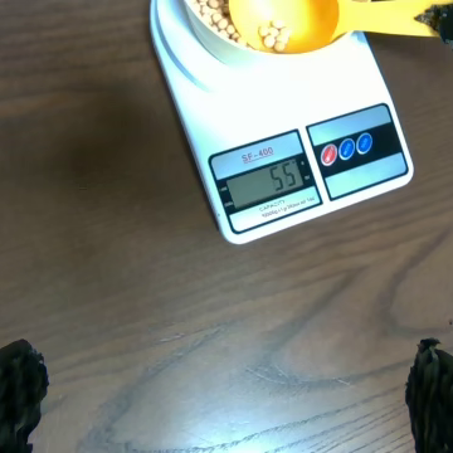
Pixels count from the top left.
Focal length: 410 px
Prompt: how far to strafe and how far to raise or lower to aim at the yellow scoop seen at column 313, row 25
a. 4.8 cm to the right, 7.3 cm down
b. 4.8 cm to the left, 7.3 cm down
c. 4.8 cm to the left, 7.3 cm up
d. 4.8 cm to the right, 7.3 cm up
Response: d. 4.8 cm to the right, 7.3 cm up

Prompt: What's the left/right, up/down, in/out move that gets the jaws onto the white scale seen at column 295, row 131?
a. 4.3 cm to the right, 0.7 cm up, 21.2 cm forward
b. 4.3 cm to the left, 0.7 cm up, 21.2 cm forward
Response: a. 4.3 cm to the right, 0.7 cm up, 21.2 cm forward

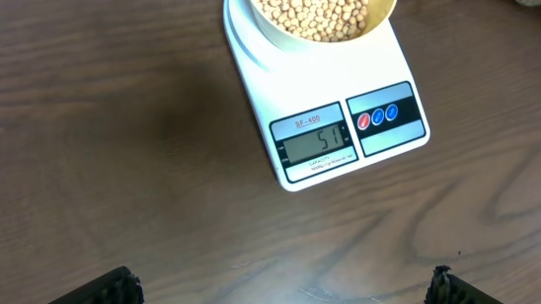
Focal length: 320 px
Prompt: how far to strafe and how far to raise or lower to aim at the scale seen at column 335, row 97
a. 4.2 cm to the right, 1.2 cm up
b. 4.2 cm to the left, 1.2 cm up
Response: a. 4.2 cm to the right, 1.2 cm up

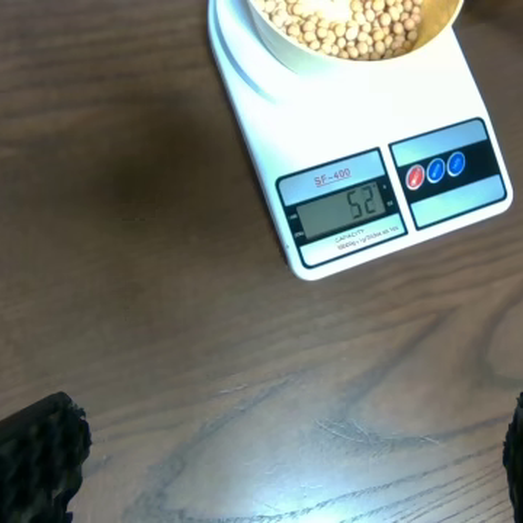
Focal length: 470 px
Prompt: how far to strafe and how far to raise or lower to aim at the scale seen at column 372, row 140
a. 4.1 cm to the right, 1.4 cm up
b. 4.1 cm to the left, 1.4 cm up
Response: a. 4.1 cm to the right, 1.4 cm up

